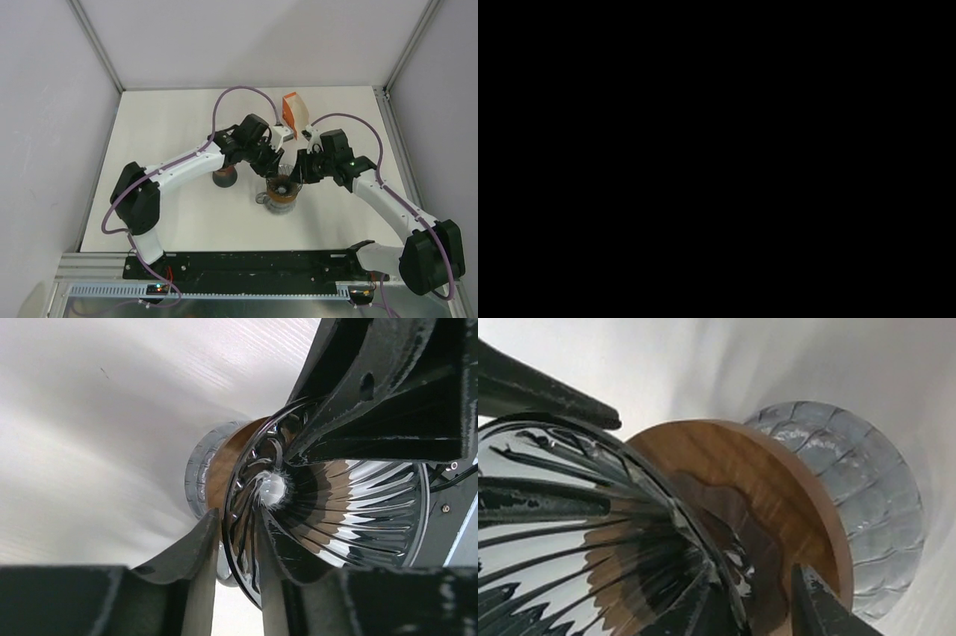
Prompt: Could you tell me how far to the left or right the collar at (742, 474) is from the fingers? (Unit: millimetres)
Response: Laterally, the collar at (742, 474) lies away from the gripper tips by 5 mm to the left.

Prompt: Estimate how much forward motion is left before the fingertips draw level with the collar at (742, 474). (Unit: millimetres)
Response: In the pointing direction, the distance still to close between the jaws and the collar at (742, 474) is 31 mm.

